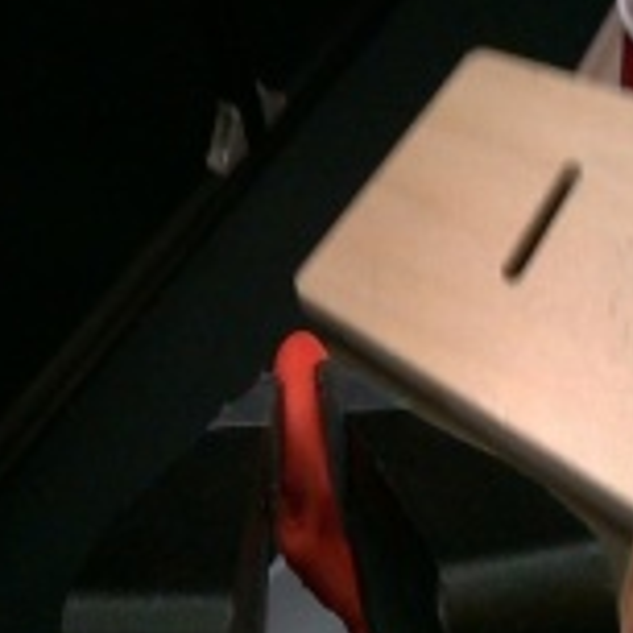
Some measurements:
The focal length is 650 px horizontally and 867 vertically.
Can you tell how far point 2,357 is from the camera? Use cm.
39.6 cm
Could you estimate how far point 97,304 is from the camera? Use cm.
44.4 cm
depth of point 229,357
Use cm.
41.7 cm
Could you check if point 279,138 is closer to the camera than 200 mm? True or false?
False
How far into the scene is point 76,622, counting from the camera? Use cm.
7.0 cm
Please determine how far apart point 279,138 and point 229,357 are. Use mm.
168 mm
